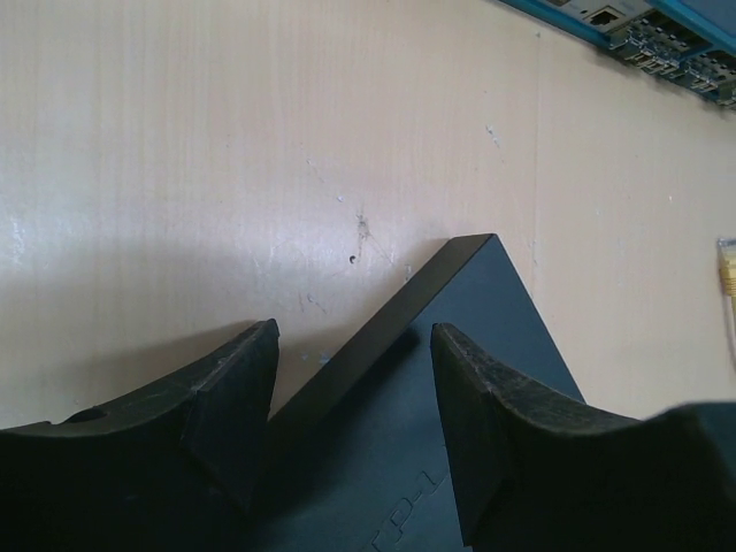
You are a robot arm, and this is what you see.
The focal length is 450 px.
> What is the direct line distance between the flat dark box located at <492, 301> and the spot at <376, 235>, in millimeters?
57
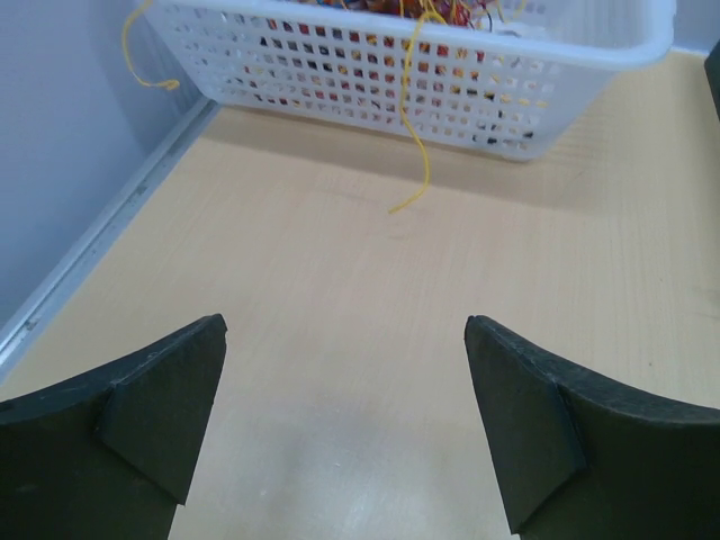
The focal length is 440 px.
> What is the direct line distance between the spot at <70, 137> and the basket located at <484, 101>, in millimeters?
272
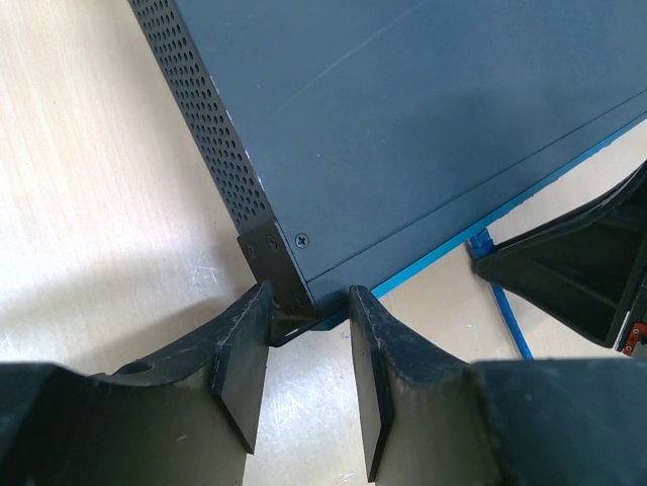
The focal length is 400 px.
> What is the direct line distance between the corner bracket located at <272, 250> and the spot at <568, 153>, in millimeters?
194
